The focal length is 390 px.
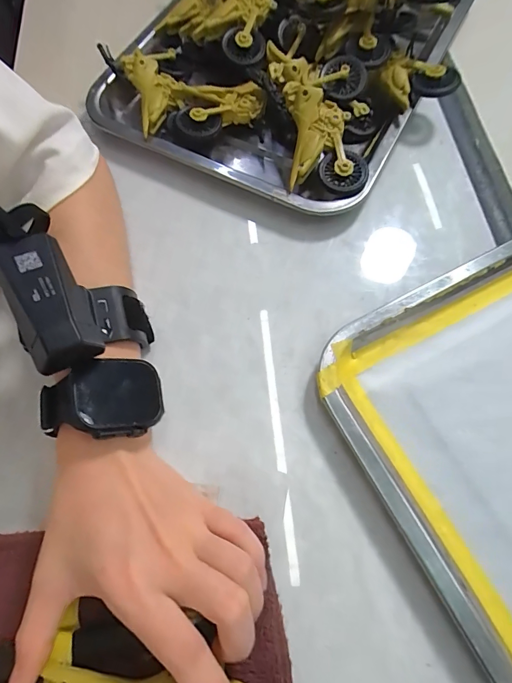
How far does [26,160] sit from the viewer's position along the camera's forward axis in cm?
22.6

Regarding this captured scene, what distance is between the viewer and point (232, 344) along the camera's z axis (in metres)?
0.28

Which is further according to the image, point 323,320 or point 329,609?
point 323,320

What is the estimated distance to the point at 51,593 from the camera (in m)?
0.19

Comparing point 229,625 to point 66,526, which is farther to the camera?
point 66,526

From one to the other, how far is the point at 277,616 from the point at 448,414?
157 millimetres

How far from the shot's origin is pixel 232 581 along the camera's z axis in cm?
18.4

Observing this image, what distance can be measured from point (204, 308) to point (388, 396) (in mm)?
142

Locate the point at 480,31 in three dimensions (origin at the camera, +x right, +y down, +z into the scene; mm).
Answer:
(240, -330, 415)

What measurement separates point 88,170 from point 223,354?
5.90 inches

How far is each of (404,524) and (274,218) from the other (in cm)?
22.9

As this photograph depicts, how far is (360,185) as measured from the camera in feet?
0.97

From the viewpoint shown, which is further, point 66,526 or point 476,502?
point 476,502

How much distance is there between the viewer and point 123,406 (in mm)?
212

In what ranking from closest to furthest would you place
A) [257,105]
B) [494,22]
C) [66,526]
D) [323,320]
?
[66,526] < [323,320] < [257,105] < [494,22]

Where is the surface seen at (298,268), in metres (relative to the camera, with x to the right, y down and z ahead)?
(0.033, -0.056, 0.296)

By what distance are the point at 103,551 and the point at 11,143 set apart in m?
0.22

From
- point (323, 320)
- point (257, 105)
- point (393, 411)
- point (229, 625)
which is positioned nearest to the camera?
point (229, 625)

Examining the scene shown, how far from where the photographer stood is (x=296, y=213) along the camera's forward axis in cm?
30.1

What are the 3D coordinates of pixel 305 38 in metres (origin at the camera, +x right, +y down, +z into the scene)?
(0.041, -0.248, 0.318)

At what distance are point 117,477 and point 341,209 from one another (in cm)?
23.9

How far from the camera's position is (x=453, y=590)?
0.675 ft

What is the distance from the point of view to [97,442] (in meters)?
0.21
